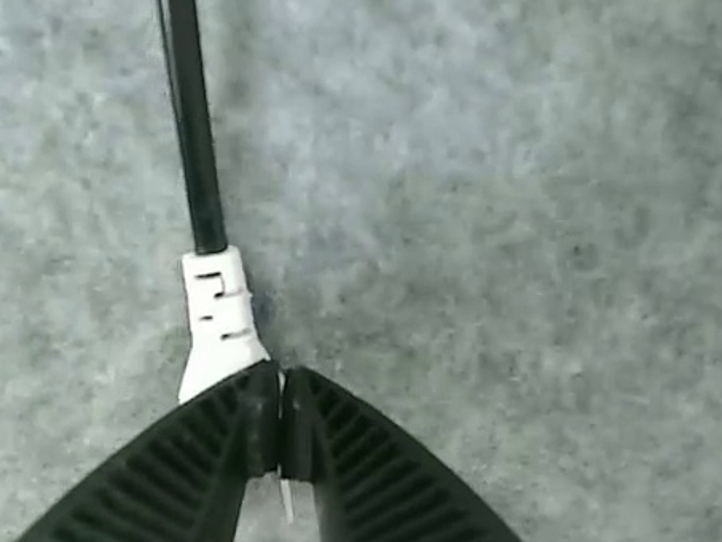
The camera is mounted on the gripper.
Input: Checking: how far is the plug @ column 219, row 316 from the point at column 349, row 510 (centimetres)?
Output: 4.0 cm
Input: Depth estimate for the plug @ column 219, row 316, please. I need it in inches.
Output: 4.7 in
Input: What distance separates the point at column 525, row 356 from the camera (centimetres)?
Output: 13.3 cm
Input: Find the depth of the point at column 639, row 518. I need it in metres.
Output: 0.147 m
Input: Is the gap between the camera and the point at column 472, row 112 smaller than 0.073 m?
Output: no
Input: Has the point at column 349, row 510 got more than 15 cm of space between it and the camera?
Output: no
